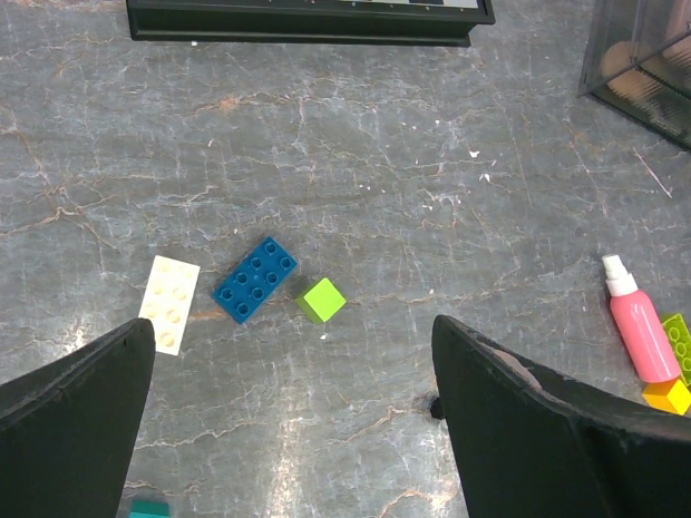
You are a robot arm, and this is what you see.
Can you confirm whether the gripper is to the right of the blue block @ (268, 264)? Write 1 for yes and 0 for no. 1
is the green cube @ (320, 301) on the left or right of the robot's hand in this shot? Right
